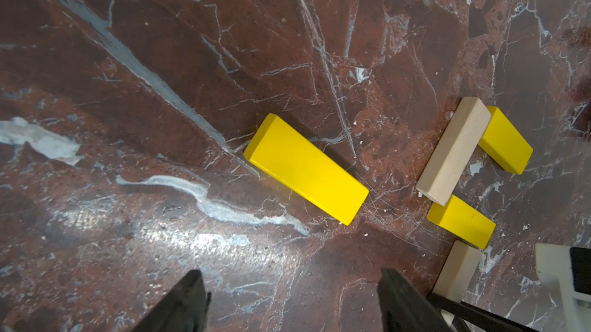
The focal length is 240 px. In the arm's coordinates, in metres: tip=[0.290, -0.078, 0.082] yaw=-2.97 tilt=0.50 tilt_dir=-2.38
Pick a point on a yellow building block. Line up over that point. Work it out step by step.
Yellow building block: at (280, 152)
Spot straight below the gripper: (247, 205)
Error right in the image ≈ 0.017 m
Error up in the image ≈ 0.036 m
Image right, in the arm's axes = (cos(yaw), sin(yaw)) = (cos(-2.97), sin(-2.97)) = (-0.985, -0.171)
Image up, in the arm's axes = (-sin(yaw), cos(yaw)) = (0.171, -0.985)
Move = error right · image right + error up · image up = 0.017 · (-0.985, -0.171) + 0.036 · (0.171, -0.985) = (-0.011, -0.038) m
Target = tip + move = (0.290, -0.078) + (-0.011, -0.038) = (0.279, -0.116) m
Length of the move = √((-0.011)² + (-0.038)²) = 0.040 m
Lined up to begin with (within 0.02 m)? 0.040 ≥ 0.02, so no
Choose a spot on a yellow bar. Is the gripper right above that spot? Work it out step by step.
Yellow bar: at (454, 216)
Spot straight below the gripper: (247, 205)
Error right in the image ≈ 0.190 m
Error up in the image ≈ -0.039 m
Image right, in the arm's axes = (cos(yaw), sin(yaw)) = (cos(-2.97), sin(-2.97)) = (-0.985, -0.171)
Image up, in the arm's axes = (-sin(yaw), cos(yaw)) = (0.171, -0.985)
Move = error right · image right + error up · image up = 0.190 · (-0.985, -0.171) + (-0.039) · (0.171, -0.985) = (-0.194, 0.006) m
Target = tip + move = (0.290, -0.078) + (-0.194, 0.006) = (0.096, -0.072) m
Length of the move = √((-0.194)² + 0.006²) = 0.194 m
Lined up (within 0.02 m)? 0.194 ≥ 0.02, so no
